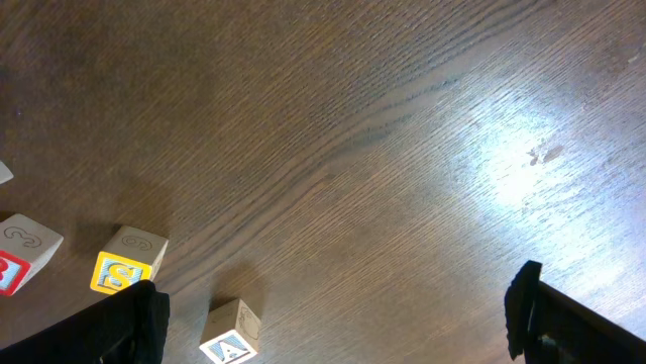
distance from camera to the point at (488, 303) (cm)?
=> 27.7 cm, roughly.
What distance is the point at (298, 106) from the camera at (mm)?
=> Around 198 mm.
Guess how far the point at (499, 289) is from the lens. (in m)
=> Around 0.272 m.
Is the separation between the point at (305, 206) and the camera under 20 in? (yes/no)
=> Yes.
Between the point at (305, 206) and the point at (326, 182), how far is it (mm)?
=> The distance is about 22 mm.
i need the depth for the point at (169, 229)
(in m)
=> Close to 0.220 m.
